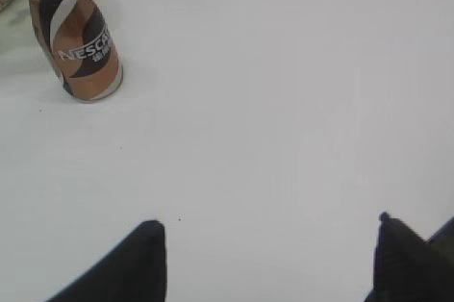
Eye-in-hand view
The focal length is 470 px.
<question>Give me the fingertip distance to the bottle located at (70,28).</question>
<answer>0.326 meters</answer>
